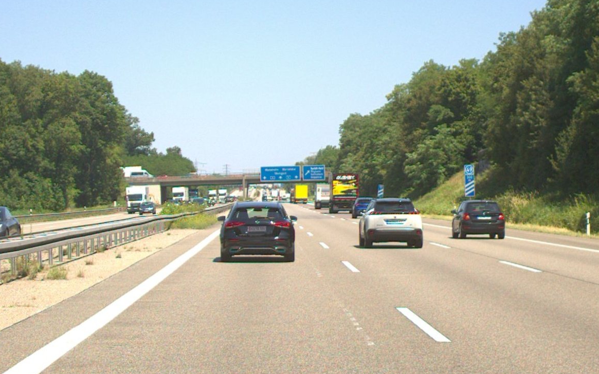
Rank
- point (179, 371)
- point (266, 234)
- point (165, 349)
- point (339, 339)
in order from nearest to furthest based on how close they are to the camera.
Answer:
1. point (179, 371)
2. point (165, 349)
3. point (339, 339)
4. point (266, 234)

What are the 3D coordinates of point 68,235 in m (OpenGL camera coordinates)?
(-5.35, -1.12, -40.79)

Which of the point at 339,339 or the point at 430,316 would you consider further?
the point at 430,316

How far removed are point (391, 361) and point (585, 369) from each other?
1.89 metres

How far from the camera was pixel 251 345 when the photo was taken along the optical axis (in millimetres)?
18919

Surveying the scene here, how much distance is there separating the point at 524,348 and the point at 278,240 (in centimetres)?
2095

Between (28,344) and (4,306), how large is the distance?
6.84m

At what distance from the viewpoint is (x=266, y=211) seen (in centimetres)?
3990

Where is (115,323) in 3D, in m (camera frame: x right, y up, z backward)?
(-2.31, -1.71, -22.08)

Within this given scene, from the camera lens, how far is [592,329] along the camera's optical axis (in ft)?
69.5

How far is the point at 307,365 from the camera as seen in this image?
54.8 feet

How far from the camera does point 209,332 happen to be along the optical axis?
20.7m

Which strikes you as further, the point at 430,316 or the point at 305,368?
the point at 430,316

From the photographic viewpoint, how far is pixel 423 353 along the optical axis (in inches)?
703

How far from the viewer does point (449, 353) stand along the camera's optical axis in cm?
1800

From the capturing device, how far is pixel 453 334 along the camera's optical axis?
20.8 m

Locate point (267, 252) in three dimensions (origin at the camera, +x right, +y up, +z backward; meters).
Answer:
(-0.73, -1.46, -39.67)

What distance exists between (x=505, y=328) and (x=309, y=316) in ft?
10.7

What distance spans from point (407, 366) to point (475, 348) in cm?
209

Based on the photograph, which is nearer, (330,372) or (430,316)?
(330,372)

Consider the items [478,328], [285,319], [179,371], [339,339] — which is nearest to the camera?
[179,371]

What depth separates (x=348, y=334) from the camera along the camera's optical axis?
20350 millimetres

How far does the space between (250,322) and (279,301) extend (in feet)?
16.0
